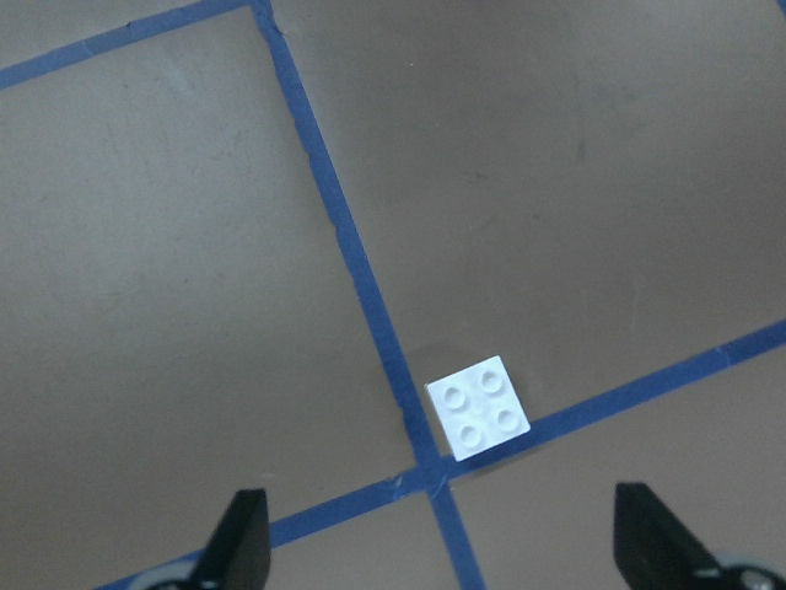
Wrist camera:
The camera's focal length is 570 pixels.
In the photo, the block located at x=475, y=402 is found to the right of the gripper.
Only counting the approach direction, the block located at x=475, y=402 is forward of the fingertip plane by 2.7 inches.
